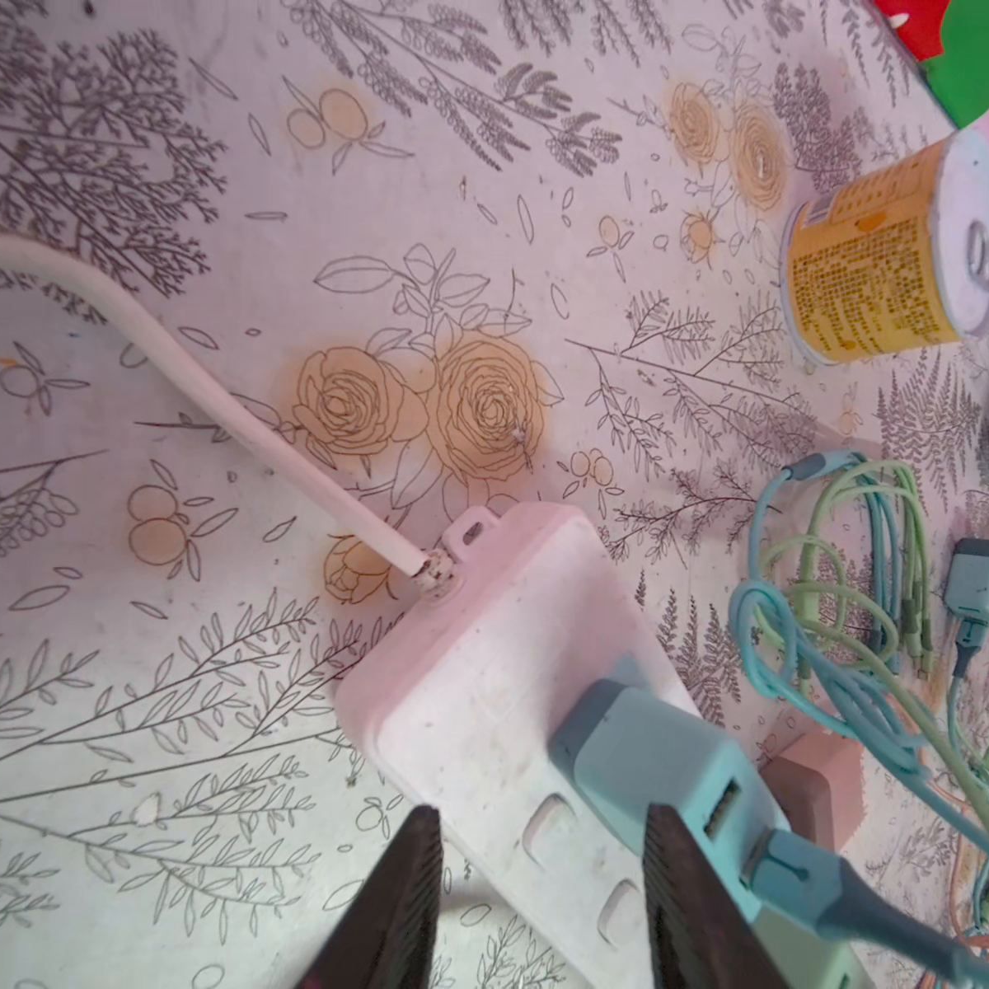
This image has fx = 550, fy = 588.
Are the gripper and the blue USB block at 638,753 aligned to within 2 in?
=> yep
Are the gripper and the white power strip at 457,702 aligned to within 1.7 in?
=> yep
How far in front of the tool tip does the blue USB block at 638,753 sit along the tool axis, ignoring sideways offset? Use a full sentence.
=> Depth-wise, along the approach, the blue USB block at 638,753 lies in front of the fingers by 1.1 in.
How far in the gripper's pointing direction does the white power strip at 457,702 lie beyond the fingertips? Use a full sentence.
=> The forward offset of the white power strip at 457,702 from the gripper's fingertips along the gripper's pointing direction is 1.5 in.
